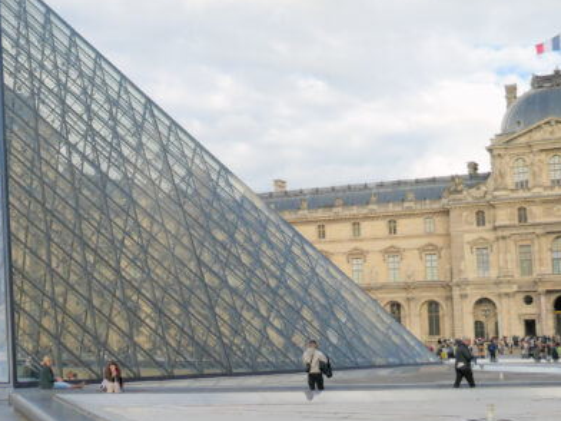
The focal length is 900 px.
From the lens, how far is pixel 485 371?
28751mm

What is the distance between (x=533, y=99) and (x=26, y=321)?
191 feet

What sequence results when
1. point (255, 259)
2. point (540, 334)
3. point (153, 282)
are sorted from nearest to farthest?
point (153, 282) < point (255, 259) < point (540, 334)

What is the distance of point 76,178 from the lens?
64.4 ft

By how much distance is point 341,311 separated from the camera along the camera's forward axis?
24087 mm

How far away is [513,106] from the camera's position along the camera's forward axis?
228 ft

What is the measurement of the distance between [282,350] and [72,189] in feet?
19.6

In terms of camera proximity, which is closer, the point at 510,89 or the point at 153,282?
the point at 153,282

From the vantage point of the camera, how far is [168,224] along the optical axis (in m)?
21.3

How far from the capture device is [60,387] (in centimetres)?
1519

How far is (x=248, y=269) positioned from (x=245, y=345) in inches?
110

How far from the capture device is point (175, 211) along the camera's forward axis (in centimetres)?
2201

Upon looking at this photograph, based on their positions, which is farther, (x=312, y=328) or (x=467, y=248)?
(x=467, y=248)

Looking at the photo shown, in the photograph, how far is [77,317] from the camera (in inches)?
661

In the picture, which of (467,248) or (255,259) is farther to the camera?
(467,248)

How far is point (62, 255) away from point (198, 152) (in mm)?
8623

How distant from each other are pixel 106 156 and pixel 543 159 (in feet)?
162

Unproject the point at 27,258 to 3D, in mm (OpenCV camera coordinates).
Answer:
(-4745, 908, 16486)

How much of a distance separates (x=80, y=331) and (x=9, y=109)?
5.46 m

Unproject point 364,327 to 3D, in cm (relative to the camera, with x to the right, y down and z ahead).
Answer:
(218, 311, 2478)

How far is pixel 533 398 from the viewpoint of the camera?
15.3 meters

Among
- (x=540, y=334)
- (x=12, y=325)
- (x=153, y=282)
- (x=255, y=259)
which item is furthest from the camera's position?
(x=540, y=334)

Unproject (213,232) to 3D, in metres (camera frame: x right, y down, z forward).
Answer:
(-1.69, 0.55, 22.42)
